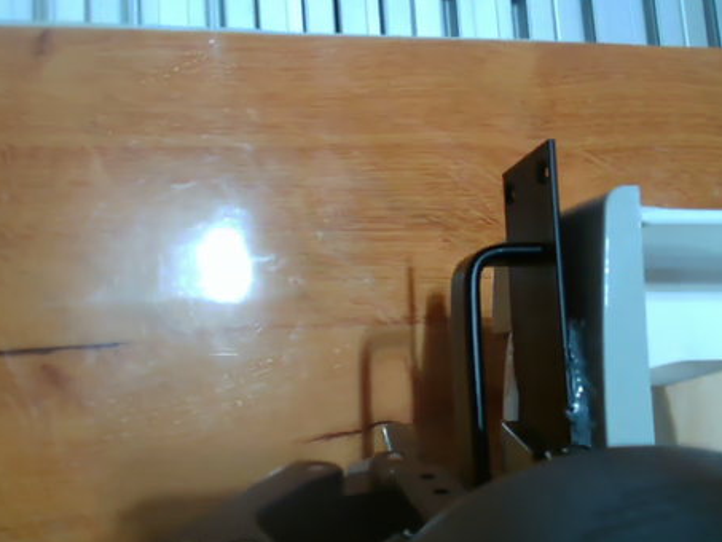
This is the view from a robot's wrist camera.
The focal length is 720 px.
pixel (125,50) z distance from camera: 38 cm
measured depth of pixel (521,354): 26 cm
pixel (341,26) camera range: 42 cm
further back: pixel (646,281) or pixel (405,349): Pixel (405,349)
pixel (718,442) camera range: 26 cm
